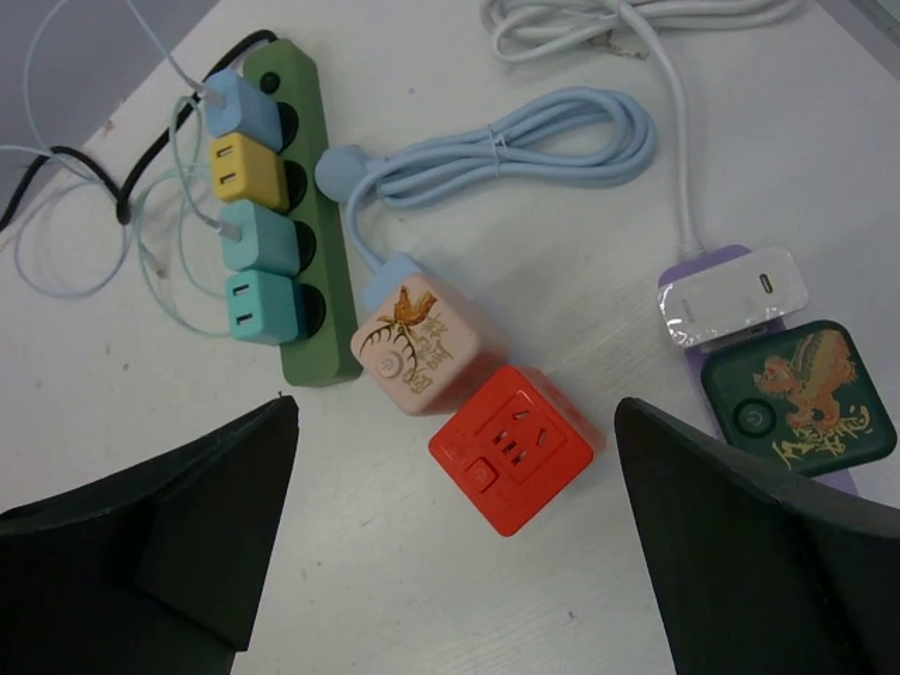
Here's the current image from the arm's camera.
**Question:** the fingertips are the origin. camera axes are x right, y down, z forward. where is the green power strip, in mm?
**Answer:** (-89, -14, 208)

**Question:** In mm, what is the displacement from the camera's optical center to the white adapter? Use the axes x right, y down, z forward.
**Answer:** (111, -21, 225)

